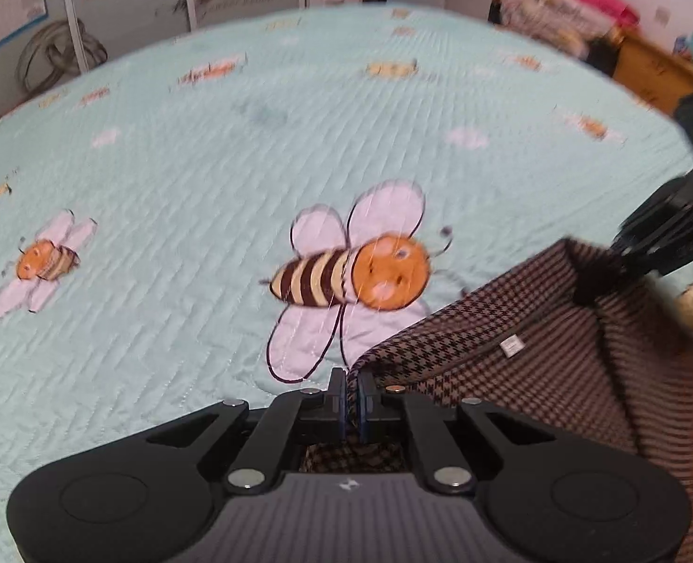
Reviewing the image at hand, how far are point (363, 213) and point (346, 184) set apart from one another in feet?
0.139

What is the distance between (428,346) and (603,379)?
121 millimetres

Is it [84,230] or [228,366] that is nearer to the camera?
[228,366]

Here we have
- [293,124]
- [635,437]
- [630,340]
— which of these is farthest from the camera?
[293,124]

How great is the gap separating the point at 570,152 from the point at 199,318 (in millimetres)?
475

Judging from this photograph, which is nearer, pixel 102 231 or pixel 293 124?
pixel 102 231

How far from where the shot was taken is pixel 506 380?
0.537 ft

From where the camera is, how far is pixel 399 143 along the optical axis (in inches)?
13.96

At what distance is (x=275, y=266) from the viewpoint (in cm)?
24.2

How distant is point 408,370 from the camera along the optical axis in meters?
0.156

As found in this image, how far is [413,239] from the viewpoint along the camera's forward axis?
0.261 meters

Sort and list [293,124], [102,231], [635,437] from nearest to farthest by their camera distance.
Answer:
[635,437] < [102,231] < [293,124]

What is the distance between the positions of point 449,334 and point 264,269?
0.442 ft

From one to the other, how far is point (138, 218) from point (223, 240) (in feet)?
0.329

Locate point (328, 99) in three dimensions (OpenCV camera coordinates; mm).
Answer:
(-25, -248, 433)

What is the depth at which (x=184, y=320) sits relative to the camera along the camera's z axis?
212mm

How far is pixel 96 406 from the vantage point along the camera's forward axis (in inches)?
6.67

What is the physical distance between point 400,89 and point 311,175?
0.872 feet

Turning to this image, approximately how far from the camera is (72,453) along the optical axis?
0.484 feet

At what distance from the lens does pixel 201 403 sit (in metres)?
0.177

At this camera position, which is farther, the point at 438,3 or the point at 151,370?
the point at 438,3

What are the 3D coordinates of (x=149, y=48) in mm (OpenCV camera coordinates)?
(-650, -779, 837)

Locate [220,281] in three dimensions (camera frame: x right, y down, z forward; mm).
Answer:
(-87, -1, 233)
